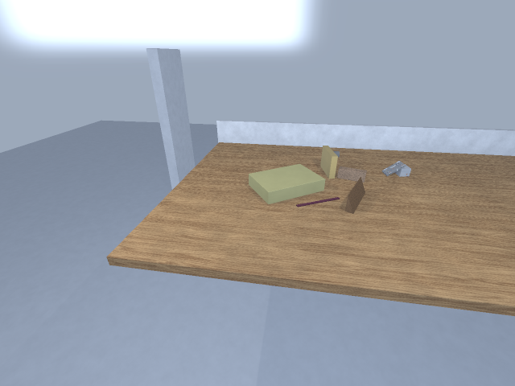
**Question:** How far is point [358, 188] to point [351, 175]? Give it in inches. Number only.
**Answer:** 5.5

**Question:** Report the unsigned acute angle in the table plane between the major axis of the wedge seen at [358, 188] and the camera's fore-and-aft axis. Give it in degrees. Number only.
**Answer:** 33

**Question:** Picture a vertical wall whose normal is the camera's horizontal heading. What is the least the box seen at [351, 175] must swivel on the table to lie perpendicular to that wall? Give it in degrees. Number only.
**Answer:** 64

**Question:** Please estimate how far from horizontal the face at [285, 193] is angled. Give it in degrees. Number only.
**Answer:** 89

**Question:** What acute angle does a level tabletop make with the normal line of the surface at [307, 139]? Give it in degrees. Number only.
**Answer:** 0

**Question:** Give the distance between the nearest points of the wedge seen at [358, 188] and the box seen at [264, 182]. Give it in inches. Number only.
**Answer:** 3.9

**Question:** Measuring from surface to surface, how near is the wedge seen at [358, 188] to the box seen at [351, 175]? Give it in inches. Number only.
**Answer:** 3.0

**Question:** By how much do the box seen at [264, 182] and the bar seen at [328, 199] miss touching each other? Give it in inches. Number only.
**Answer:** 1.7

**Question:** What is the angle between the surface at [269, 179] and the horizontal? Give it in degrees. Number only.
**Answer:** 0

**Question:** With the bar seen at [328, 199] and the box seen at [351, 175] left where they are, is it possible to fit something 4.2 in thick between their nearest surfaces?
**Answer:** Yes

